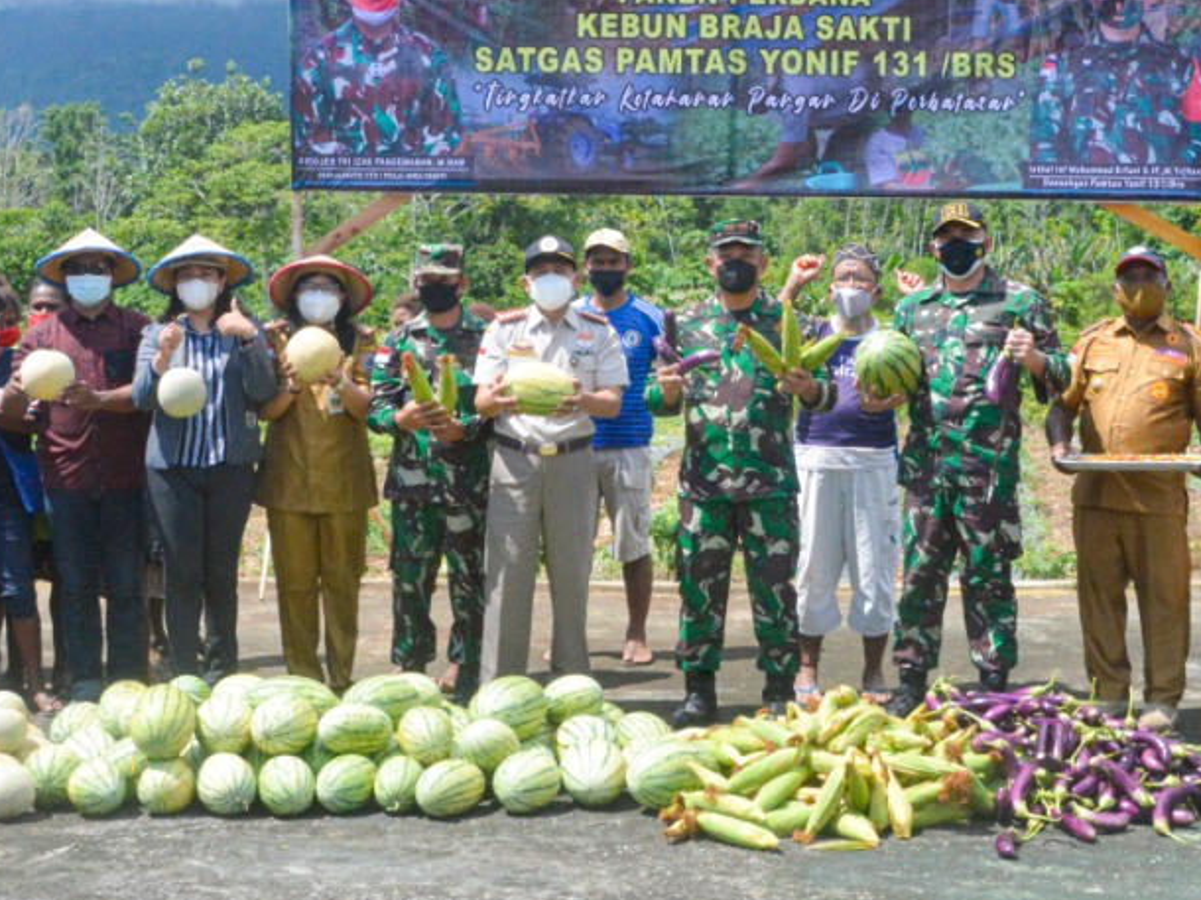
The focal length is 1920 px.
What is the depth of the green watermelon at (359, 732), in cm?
728.5
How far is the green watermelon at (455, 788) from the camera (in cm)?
714.5
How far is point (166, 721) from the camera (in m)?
7.219
